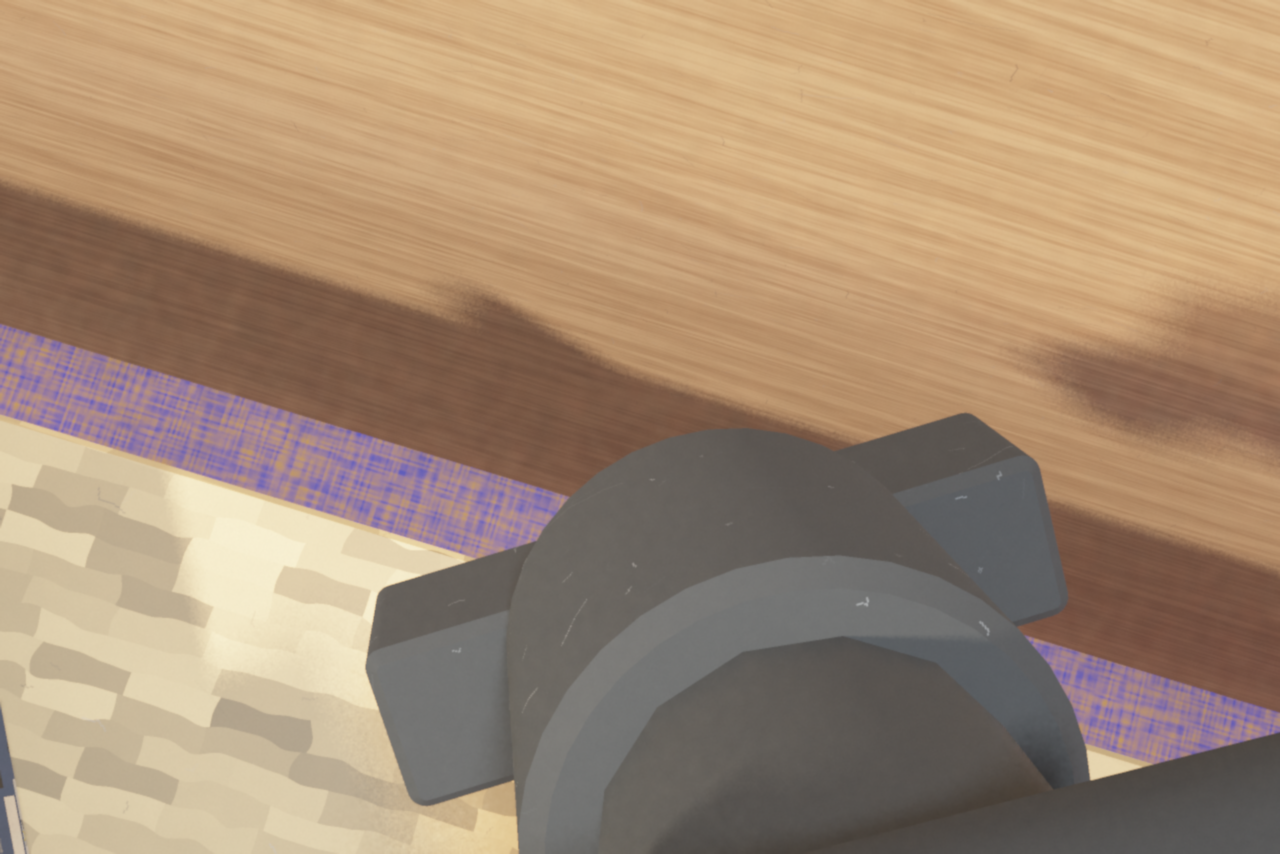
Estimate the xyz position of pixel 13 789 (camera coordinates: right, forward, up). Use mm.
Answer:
(-191, 495, -111)

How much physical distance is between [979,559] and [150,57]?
365mm

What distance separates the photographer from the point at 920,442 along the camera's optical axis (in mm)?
284

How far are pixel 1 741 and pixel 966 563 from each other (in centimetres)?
34.6

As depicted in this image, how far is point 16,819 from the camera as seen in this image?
49.1 cm

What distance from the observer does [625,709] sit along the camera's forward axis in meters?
0.19

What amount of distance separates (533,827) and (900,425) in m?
0.54

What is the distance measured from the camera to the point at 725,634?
0.19 meters

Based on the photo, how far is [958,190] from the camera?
434 mm

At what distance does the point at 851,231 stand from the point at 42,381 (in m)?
0.93

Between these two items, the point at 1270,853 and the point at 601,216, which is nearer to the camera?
the point at 1270,853

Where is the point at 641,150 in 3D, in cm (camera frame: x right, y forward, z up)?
(0.0, 47.5, 8.1)

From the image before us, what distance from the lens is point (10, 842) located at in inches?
18.95

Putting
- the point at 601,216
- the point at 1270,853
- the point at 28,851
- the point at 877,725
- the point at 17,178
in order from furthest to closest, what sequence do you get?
the point at 17,178 → the point at 601,216 → the point at 28,851 → the point at 877,725 → the point at 1270,853

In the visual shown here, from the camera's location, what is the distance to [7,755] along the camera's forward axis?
497mm

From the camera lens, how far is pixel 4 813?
18.98 inches

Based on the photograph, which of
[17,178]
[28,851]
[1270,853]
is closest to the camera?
[1270,853]

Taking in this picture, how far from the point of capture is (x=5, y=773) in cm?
49.1

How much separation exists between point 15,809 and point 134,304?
54.7 centimetres

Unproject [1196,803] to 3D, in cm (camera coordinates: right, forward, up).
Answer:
(4.2, 12.4, -2.9)

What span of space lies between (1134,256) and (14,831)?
0.37 m

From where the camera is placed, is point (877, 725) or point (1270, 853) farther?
point (877, 725)

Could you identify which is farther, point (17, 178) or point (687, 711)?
point (17, 178)
